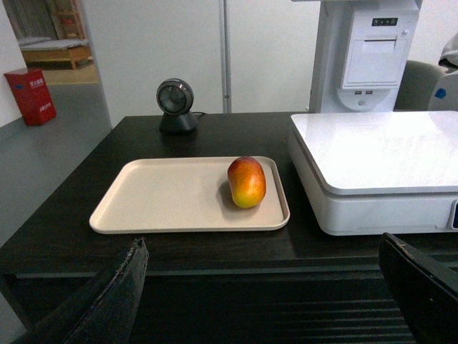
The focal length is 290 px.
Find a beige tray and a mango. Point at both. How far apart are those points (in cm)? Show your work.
Beige tray: pixel (164, 200), depth ≈ 48.5 cm
Mango: pixel (247, 183), depth ≈ 43.8 cm
Offset across the image ≈ 14.0 cm
Depth offset = 48.5 - 43.8 = 4.7 cm
Total distance = √(offset across the image² + depth offset²) = √(14.0² + 4.7²) = 14.8 cm
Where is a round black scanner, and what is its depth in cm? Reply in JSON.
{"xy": [176, 106], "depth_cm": 71.9}
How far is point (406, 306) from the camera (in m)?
0.079
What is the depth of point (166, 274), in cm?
37.7
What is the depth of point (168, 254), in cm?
38.7
